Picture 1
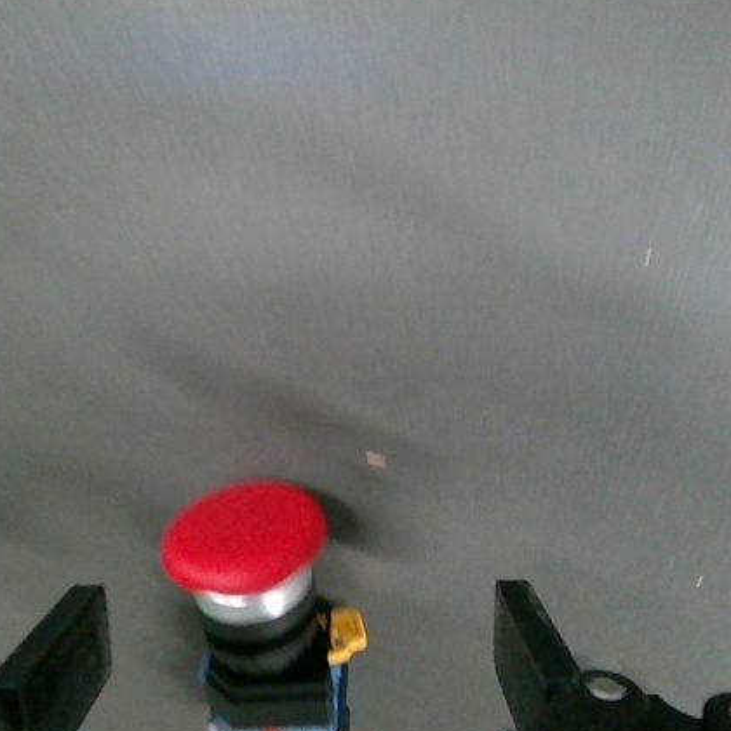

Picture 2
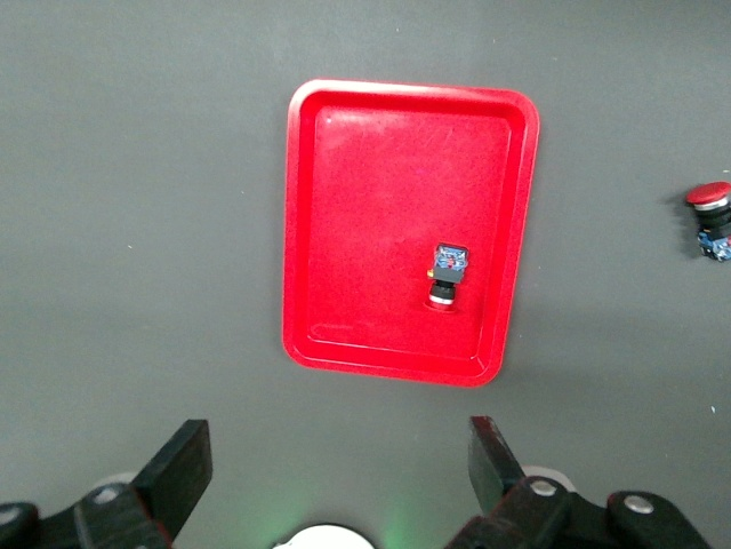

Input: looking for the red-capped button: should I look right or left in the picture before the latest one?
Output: left
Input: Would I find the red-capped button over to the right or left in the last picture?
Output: right
